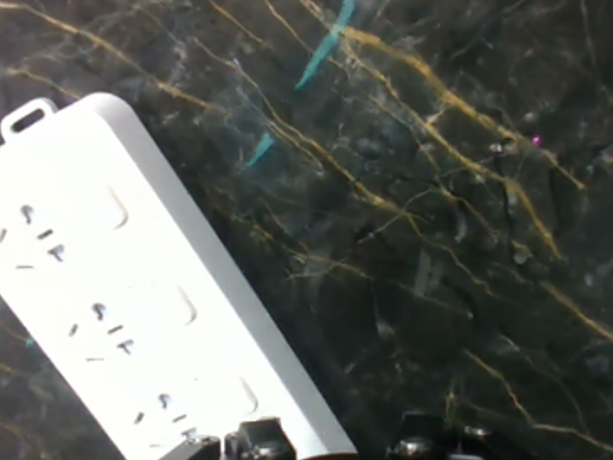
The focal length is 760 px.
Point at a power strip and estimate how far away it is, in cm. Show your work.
Location: (74, 218)
Opposite edges: (57, 366), (226, 252)
Span in pixels = √((226 - 57)² + (366 - 252)²) = 204 px
Physical span ≈ 7.5 cm
Depth = focal length × physical span / span in pixels = 760 × 7.5 / 204 = 27.9 cm
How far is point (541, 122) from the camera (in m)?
0.263
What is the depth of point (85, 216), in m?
0.259
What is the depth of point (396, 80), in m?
0.263
